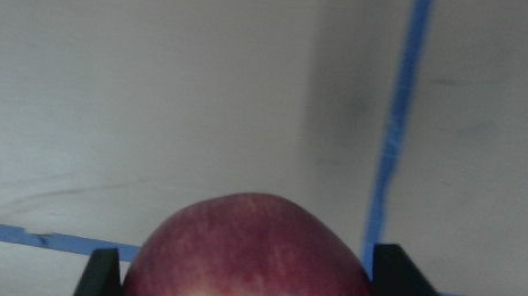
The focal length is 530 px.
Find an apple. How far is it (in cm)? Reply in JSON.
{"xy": [242, 271], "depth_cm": 12.2}
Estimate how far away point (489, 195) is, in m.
0.287
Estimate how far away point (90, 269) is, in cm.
13.2
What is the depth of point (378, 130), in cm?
28.6
